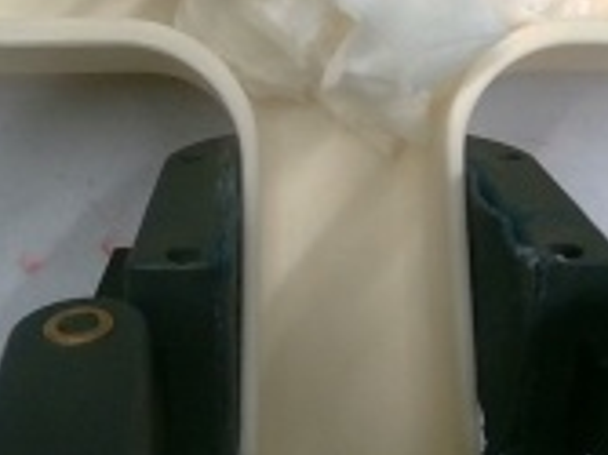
direct distance point (293, 20)–the handle located at (358, 420): 4.9 centimetres
point (9, 56) distance from point (529, 438): 7.0 centimetres
depth to point (529, 438): 7.6 centimetres
camera-to-point (9, 56) distance: 9.1 centimetres
the handle located at (358, 420) distance to camera: 9.6 centimetres
point (293, 20) z distance from camera: 9.3 centimetres
